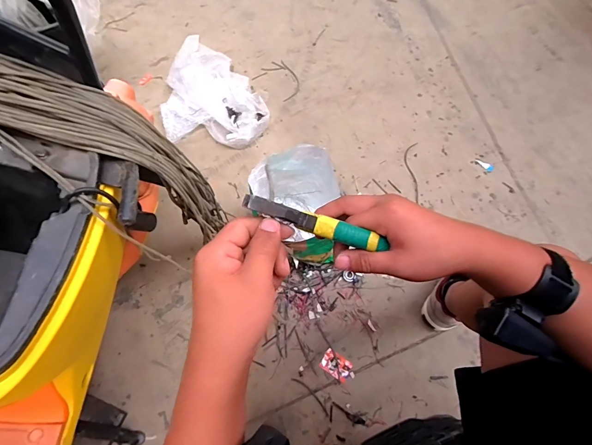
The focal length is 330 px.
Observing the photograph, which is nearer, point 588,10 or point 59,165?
point 59,165

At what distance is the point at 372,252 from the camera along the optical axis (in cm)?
30.8

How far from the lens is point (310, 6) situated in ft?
4.496

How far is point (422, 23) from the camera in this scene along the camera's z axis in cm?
129.6

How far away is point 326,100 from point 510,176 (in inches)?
25.14

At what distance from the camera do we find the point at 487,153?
3.449ft

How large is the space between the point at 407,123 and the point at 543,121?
452mm

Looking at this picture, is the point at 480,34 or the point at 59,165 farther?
the point at 480,34

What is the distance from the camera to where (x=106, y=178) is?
0.406 metres

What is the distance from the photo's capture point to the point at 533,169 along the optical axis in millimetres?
1032

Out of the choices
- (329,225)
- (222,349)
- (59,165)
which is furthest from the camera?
(59,165)

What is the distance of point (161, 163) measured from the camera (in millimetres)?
443

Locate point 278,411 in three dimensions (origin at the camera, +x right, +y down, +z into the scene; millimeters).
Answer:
(-43, 455, 797)

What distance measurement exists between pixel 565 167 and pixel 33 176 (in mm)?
1320

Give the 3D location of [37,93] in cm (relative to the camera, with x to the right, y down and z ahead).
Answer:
(-28.9, -14.4, 36.8)

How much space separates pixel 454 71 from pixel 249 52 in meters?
0.753

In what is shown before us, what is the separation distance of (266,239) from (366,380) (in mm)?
681

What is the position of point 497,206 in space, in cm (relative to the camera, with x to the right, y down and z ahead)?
(59.1, -4.8, 96.9)

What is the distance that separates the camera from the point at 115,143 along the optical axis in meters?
0.398

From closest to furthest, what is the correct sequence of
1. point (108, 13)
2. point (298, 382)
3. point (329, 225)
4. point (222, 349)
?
point (222, 349), point (329, 225), point (298, 382), point (108, 13)

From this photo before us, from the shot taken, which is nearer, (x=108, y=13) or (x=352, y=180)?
(x=352, y=180)

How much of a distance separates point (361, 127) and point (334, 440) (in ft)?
2.922

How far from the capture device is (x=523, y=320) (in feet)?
1.007
